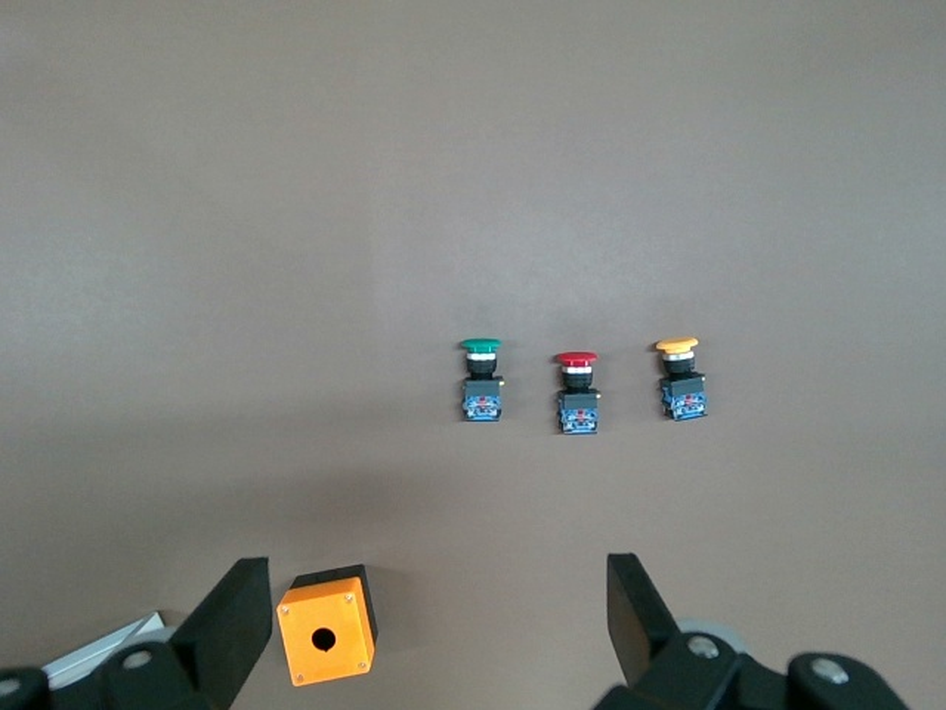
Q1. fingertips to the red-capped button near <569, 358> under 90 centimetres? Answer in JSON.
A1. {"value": true}

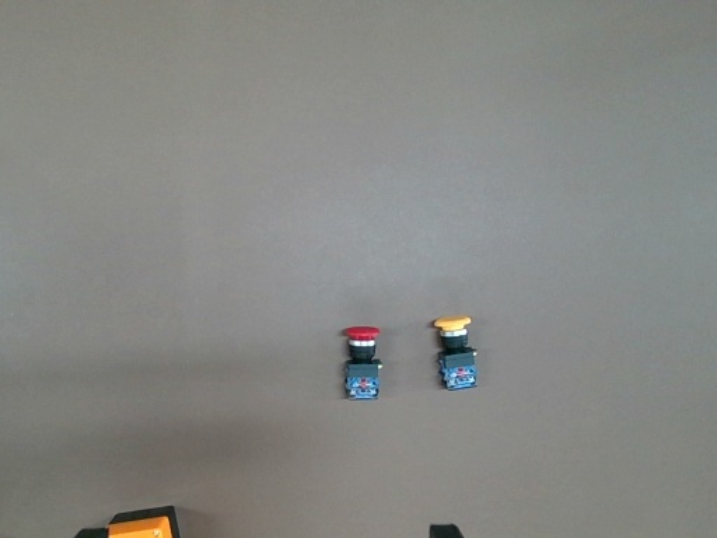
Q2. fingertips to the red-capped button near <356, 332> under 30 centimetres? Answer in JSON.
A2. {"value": false}

